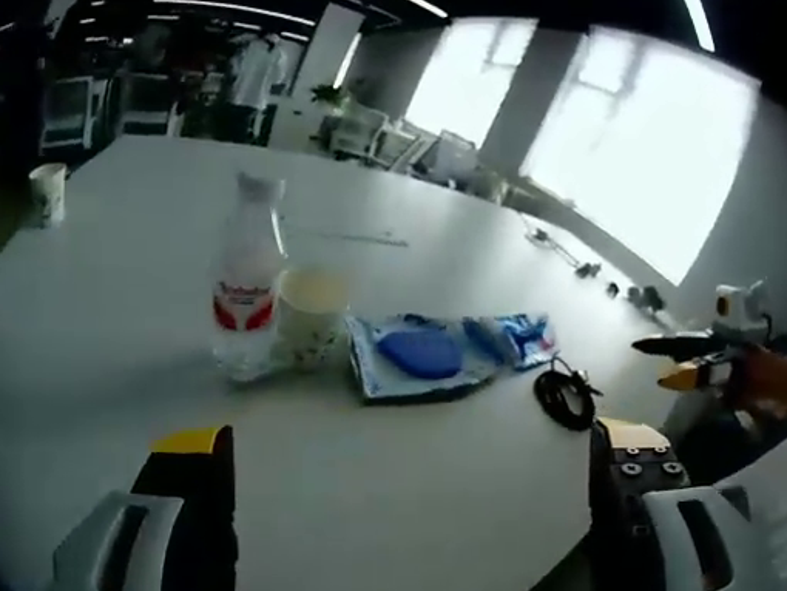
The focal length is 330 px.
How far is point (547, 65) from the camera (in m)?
2.461
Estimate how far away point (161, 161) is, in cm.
57.9
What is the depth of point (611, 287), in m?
1.144
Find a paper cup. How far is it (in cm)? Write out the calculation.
Position in the image: (314, 295)
Edges: (313, 269), (313, 368)
Apparent span = 368 - 269 = 99 px
True span ≈ 9.2 cm
Depth = focal length × true span / apparent span = 330 × 9.2 / 99 = 30.7 cm
